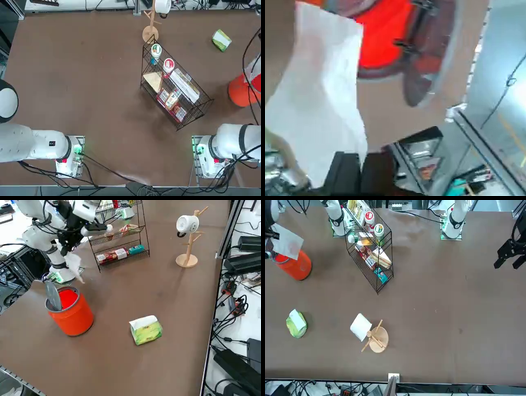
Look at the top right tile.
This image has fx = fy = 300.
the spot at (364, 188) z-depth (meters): 0.1
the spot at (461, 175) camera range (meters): 2.8
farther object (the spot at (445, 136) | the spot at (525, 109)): spot at (525, 109)
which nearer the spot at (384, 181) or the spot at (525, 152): spot at (384, 181)
